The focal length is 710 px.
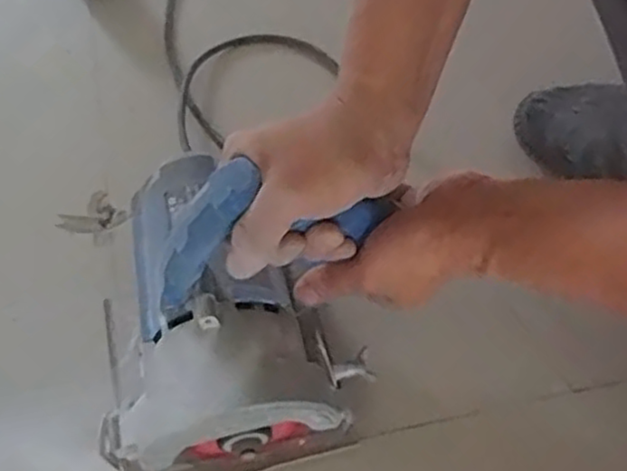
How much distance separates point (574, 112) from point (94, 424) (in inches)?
16.58

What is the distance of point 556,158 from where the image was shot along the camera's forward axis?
0.55 m

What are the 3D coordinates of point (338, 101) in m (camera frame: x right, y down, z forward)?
(0.013, -0.071, 0.378)

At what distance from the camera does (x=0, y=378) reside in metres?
0.51

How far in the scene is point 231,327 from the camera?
0.42m

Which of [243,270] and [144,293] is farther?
[144,293]

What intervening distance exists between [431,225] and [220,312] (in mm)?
133

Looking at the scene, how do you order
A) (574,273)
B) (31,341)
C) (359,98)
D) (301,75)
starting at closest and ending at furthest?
(574,273)
(359,98)
(31,341)
(301,75)

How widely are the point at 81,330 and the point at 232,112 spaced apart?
0.23 m

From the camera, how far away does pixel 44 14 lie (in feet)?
2.24

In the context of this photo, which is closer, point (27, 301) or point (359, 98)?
point (359, 98)

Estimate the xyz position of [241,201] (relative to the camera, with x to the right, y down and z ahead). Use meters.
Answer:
(-0.038, -0.018, 0.375)

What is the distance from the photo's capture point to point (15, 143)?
2.052 ft

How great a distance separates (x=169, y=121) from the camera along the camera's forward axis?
0.62 meters

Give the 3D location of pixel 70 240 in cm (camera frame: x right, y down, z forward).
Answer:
(-19.5, 0.4, 56.4)

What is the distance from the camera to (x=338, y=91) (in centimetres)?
38.0

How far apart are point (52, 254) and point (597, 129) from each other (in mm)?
432

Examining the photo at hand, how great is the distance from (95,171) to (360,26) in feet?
1.02

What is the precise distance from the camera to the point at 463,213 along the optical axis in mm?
397

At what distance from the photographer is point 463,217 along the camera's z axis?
394mm

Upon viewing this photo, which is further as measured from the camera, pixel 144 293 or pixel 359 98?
pixel 144 293

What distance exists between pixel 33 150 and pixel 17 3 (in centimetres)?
17.2

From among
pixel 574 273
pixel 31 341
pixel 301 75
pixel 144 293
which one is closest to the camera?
pixel 574 273
